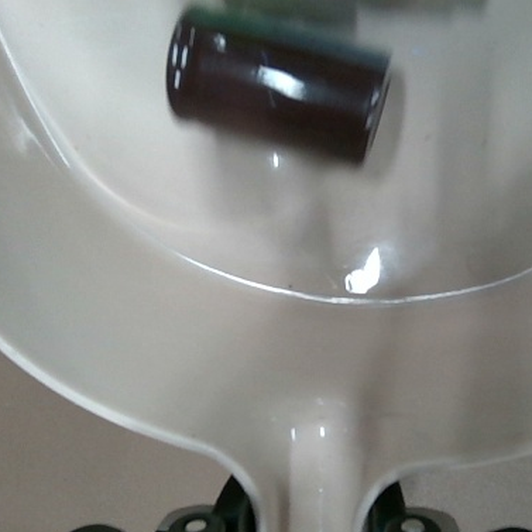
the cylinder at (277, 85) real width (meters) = 0.031
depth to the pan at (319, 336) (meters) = 0.179
